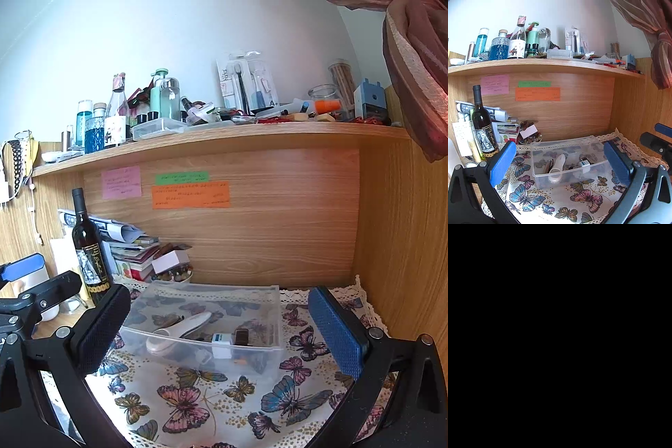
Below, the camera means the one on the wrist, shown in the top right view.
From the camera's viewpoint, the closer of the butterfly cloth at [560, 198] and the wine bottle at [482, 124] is the butterfly cloth.
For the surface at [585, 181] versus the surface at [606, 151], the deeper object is the surface at [585, 181].
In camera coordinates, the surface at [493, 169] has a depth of 6.1cm.
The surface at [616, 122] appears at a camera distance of 53.4cm.
